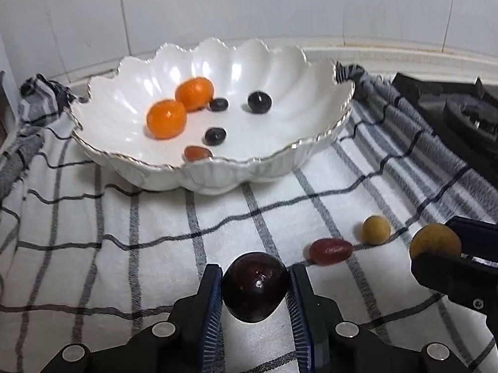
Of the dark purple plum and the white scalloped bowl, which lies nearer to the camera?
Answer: dark purple plum
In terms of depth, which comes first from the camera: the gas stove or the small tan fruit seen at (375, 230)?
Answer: small tan fruit
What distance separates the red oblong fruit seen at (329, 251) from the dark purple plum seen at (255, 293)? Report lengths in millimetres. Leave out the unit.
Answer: 115
